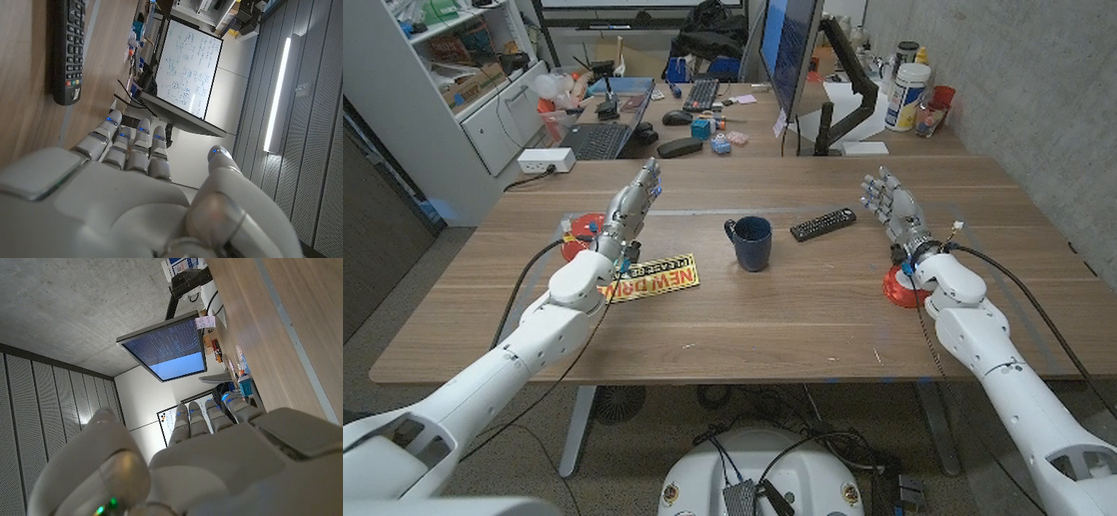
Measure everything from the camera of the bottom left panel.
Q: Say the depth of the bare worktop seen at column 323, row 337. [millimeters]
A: roughly 184 mm
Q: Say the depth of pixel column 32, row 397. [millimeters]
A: roughly 1349 mm
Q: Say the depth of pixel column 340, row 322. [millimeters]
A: roughly 160 mm
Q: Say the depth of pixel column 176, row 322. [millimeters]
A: roughly 652 mm
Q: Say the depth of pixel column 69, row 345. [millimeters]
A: roughly 1577 mm
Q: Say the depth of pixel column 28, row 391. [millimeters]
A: roughly 1340 mm
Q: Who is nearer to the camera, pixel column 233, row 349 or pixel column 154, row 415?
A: pixel column 233, row 349
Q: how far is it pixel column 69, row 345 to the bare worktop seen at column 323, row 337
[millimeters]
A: roughly 1863 mm
